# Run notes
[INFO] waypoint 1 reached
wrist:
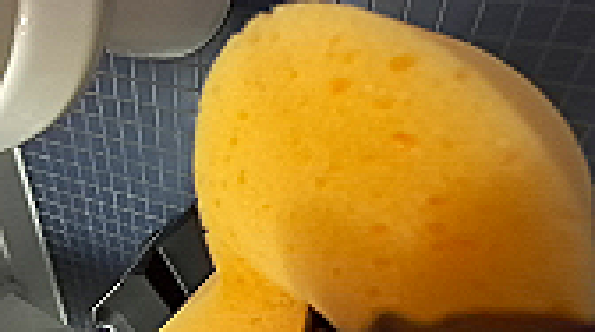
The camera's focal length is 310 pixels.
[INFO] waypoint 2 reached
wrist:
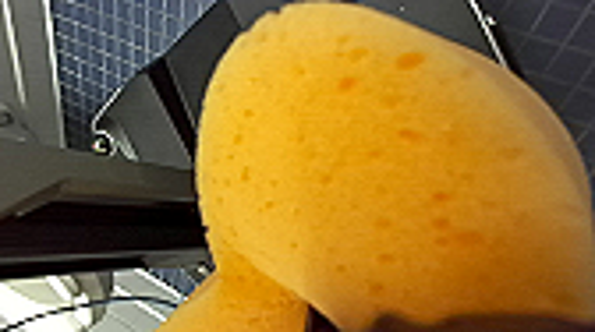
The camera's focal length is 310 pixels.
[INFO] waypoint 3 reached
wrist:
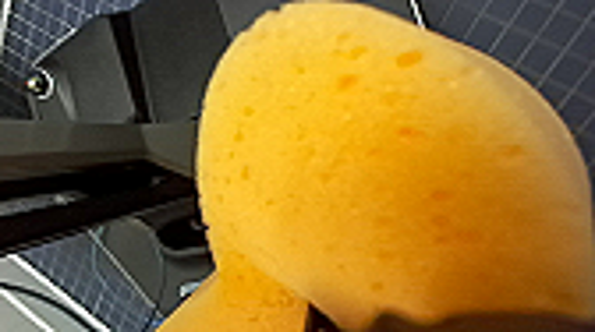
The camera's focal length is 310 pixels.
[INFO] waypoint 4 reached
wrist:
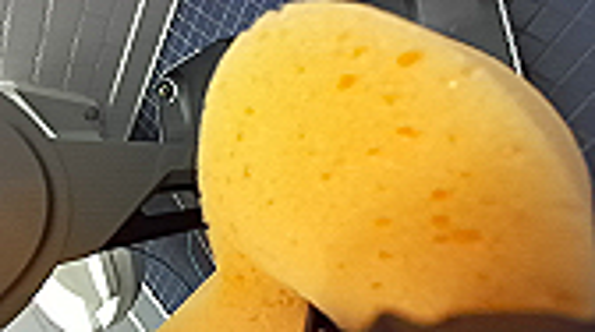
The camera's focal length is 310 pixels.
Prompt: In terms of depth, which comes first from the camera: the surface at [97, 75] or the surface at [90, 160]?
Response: surface at [90, 160]

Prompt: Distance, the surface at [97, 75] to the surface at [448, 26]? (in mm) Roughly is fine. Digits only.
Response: 1148

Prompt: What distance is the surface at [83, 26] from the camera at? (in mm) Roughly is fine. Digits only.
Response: 985

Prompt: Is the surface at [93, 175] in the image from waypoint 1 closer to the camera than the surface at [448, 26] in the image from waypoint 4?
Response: no

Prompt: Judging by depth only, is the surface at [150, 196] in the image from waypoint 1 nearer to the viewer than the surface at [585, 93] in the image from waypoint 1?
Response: no

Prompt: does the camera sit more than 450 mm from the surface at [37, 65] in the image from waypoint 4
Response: yes

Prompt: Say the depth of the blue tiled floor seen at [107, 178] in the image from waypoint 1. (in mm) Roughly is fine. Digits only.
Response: 822

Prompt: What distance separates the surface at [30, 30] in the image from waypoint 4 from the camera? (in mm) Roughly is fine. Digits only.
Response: 883

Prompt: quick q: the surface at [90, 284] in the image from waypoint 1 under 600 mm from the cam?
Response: no

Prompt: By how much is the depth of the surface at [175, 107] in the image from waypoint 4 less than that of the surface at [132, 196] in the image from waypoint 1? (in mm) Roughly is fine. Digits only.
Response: 152

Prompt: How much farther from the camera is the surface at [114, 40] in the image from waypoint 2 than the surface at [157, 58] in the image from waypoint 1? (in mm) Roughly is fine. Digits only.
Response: 213

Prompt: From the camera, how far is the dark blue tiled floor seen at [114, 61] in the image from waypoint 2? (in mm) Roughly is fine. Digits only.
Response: 879

